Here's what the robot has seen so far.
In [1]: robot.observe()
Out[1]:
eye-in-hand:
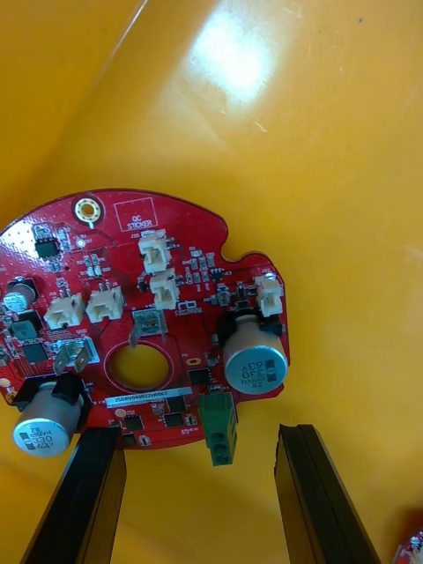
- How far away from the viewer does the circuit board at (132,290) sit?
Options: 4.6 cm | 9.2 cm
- 9.2 cm
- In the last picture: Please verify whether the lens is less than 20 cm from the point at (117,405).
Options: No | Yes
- Yes
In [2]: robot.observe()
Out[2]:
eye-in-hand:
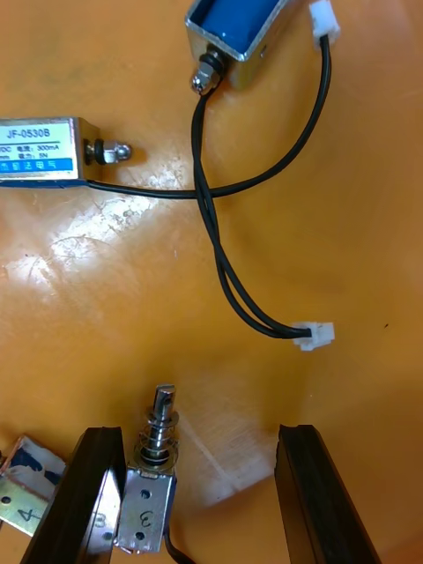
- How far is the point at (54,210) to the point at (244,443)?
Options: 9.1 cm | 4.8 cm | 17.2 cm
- 9.1 cm
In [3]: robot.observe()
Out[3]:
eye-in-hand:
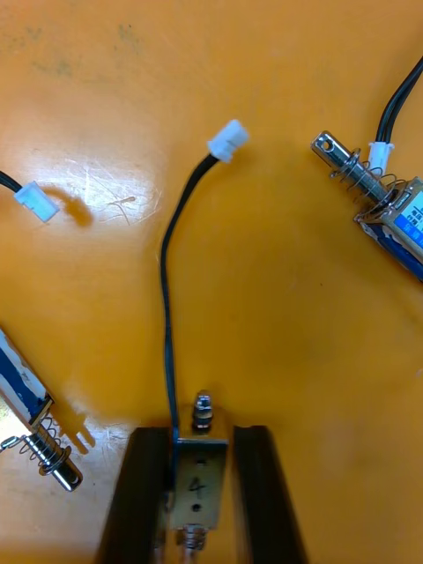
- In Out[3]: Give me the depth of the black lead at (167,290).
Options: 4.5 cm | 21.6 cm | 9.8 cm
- 9.8 cm
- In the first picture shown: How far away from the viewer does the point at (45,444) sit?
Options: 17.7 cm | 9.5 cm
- 9.5 cm
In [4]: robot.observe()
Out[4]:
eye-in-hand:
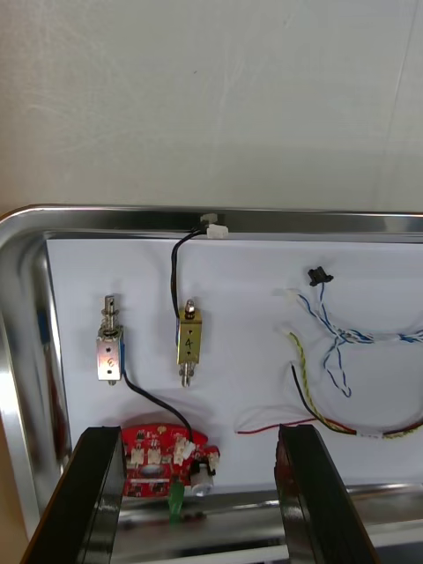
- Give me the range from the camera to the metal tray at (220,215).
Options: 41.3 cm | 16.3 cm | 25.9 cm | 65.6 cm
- 16.3 cm
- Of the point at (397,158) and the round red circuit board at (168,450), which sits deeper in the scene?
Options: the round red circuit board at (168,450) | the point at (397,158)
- the round red circuit board at (168,450)
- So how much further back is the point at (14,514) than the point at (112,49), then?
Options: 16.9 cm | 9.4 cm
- 9.4 cm
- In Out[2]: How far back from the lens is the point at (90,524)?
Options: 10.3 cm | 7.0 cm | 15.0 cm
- 7.0 cm
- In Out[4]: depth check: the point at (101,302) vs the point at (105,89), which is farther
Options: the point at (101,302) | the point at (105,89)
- the point at (101,302)
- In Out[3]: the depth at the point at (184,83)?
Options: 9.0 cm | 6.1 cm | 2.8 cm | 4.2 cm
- 9.0 cm
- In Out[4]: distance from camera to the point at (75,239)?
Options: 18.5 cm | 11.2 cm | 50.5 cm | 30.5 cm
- 18.5 cm
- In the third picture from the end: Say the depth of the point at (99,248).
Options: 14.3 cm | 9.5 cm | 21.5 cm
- 9.5 cm
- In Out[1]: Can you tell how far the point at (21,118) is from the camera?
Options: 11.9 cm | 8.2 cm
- 8.2 cm
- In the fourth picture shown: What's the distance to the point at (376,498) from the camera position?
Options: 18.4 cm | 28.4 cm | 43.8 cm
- 28.4 cm
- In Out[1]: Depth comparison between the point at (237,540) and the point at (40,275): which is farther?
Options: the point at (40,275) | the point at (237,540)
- the point at (237,540)
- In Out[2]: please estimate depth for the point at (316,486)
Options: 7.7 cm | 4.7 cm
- 7.7 cm
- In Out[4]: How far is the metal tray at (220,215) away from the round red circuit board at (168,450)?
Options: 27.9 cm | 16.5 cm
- 16.5 cm
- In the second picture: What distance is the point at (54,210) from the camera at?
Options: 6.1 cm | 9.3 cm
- 9.3 cm
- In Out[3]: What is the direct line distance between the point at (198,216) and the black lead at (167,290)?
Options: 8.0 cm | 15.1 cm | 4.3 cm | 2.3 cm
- 2.3 cm
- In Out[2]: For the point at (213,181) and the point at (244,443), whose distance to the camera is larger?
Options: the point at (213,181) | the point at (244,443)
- the point at (244,443)
